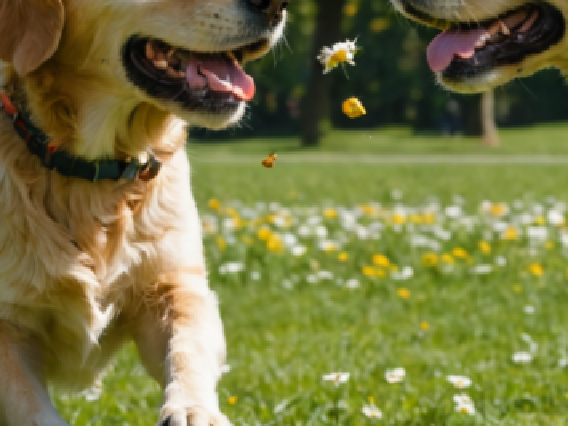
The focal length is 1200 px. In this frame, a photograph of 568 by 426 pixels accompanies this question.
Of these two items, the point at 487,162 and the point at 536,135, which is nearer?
the point at 487,162

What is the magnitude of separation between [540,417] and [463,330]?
150 cm

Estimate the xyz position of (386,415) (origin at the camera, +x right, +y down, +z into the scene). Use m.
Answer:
(0.39, 0.77, 4.59)

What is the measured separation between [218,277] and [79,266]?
3736 millimetres

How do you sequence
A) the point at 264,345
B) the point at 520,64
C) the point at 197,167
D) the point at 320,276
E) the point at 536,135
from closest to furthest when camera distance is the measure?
1. the point at 520,64
2. the point at 264,345
3. the point at 320,276
4. the point at 197,167
5. the point at 536,135

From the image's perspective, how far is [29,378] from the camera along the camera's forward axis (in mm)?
3575

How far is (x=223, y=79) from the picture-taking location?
12.7 feet

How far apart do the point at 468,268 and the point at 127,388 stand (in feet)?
9.17

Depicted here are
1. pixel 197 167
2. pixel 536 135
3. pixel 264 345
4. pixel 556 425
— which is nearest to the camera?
pixel 556 425

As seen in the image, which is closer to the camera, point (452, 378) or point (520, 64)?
point (520, 64)

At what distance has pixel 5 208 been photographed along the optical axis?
377 centimetres

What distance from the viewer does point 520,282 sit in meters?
7.17

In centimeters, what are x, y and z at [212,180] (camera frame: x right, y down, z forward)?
(-94, -44, 1629)

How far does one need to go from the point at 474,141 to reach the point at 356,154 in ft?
20.1

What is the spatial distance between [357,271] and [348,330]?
4.94 ft

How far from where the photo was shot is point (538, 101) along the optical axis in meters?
53.8

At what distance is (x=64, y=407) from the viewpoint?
193 inches

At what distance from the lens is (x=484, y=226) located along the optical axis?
8881 mm

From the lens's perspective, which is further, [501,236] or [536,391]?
[501,236]

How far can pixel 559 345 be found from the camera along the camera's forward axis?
5673 mm

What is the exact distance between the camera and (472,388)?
490cm

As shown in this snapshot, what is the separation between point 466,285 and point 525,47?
11.8 feet

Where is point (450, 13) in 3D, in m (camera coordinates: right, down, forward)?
(0.50, -0.60, 3.57)
